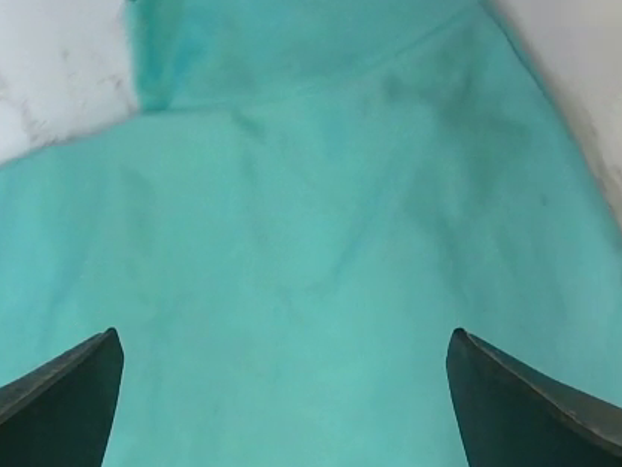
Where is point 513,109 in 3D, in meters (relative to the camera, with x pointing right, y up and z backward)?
(0.086, 0.052, -0.254)

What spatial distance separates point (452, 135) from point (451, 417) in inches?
5.24

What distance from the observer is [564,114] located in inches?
9.71

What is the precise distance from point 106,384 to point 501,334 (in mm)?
188

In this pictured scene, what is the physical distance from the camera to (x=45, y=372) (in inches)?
4.43

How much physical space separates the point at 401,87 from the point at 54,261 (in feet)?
0.812

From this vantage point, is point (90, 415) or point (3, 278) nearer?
point (90, 415)

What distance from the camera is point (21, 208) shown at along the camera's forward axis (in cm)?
38.0

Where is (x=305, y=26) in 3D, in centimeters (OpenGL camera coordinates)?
(-0.3, 10.0, -28.8)

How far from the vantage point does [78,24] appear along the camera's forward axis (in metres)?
0.343

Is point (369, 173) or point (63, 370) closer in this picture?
point (63, 370)

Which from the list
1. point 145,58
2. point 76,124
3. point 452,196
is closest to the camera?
point 452,196

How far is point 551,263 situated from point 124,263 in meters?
0.237

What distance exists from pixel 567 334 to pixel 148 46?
0.259 m

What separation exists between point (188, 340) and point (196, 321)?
1.4cm

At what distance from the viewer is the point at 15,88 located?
370 millimetres

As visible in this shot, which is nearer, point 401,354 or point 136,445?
point 401,354

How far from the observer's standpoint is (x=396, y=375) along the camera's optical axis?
0.288m

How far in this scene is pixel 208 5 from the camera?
12.10 inches

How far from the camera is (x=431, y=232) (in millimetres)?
273

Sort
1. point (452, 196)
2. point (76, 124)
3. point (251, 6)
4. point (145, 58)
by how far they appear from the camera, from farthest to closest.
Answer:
1. point (76, 124)
2. point (145, 58)
3. point (251, 6)
4. point (452, 196)

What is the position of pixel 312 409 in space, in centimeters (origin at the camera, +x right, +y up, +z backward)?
(0.1, -9.5, -30.9)

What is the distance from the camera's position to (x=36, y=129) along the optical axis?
0.366 meters
